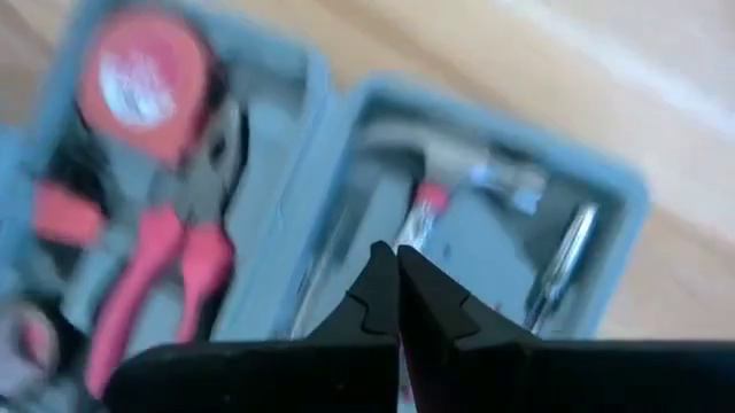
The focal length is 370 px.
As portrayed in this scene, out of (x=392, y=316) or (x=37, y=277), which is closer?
(x=392, y=316)

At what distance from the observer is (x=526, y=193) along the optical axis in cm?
15.9

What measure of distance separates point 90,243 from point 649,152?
0.252 m

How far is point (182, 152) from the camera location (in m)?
0.166

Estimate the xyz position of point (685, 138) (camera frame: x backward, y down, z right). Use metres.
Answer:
(-0.154, -0.029, 0.133)

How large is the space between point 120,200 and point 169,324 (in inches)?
2.42

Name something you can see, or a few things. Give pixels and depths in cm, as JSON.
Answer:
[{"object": "case", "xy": [482, 218], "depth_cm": 16.1}]

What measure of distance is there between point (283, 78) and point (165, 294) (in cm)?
11.1

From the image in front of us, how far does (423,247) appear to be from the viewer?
16.2cm

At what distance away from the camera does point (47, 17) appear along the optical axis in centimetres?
18.9

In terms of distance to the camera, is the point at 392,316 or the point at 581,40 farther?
the point at 581,40

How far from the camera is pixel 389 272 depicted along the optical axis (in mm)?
87

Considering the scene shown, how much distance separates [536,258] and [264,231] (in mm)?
118

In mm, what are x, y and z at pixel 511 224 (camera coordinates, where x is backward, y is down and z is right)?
(-160, 7, 62)

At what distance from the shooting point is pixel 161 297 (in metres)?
0.168

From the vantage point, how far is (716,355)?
36mm

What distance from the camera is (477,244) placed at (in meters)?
0.161
